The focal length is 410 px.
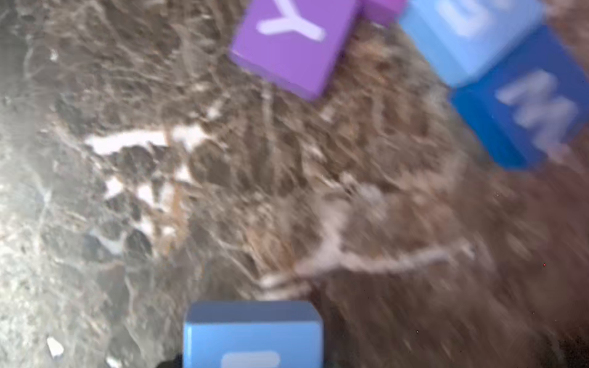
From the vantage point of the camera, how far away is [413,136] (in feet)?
0.469

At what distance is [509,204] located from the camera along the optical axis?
0.488ft

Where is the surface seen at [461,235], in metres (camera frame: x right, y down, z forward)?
(0.054, 0.015, 0.147)

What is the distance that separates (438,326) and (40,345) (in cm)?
13.1

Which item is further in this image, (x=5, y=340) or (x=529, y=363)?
(x=529, y=363)

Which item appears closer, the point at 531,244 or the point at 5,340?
the point at 5,340

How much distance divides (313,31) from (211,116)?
0.041 m

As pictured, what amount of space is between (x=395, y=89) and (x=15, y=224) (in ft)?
0.433

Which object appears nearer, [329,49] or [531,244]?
[329,49]

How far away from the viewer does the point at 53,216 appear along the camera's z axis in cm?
12.9

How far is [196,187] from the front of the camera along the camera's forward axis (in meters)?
0.134

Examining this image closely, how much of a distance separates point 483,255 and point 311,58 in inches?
3.33

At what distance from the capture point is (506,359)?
0.152m

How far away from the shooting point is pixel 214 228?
136 mm

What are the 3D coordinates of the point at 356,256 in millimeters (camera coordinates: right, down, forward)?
(19, 22, 143)

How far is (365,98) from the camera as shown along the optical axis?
140mm

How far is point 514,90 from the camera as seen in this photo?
13.0 centimetres

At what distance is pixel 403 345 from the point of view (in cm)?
14.7

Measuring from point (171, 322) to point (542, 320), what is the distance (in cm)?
12.3

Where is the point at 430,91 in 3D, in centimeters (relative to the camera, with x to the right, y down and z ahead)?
(4.4, -2.9, 14.3)
